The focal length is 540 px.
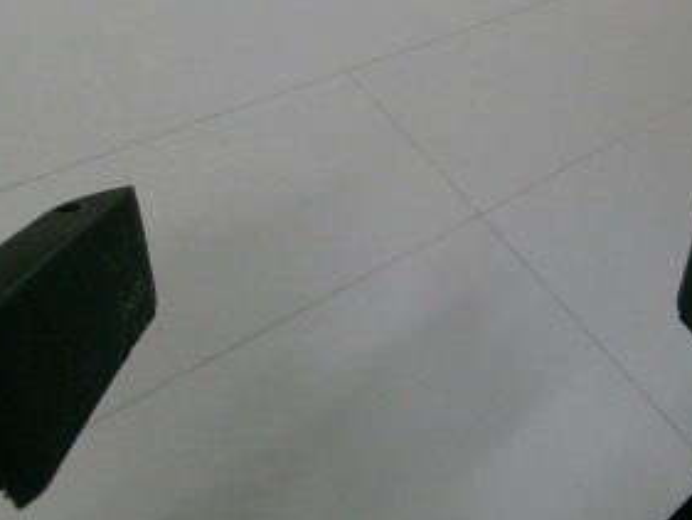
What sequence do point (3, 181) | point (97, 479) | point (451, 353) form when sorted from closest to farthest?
point (97, 479) < point (451, 353) < point (3, 181)

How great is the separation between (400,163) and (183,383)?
0.368 feet

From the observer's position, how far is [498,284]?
18.3cm

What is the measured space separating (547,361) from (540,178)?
0.258 ft

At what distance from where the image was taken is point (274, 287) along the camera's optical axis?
0.581ft

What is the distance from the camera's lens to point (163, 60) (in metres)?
0.232

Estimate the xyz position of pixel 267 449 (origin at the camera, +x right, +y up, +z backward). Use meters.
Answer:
(-0.022, -0.052, -0.150)

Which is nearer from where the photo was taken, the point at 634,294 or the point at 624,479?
the point at 624,479

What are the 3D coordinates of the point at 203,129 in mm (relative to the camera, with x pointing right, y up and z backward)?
(-55, 51, -212)

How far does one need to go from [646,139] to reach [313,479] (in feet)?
0.647

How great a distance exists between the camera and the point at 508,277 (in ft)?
0.605

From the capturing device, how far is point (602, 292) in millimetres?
183

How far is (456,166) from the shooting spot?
0.690 ft

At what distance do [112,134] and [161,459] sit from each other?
12.4 cm

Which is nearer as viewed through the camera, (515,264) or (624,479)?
(624,479)

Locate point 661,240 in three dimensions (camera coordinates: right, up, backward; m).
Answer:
(0.121, 0.008, -0.197)

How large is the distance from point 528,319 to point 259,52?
16.3 centimetres

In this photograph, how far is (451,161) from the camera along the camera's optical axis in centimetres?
21.2

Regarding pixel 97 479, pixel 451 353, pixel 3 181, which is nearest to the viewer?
pixel 97 479

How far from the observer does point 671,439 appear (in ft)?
0.514

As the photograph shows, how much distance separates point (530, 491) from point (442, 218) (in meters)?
0.095

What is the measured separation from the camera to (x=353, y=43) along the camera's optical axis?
248 millimetres

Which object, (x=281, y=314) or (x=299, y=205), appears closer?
(x=281, y=314)
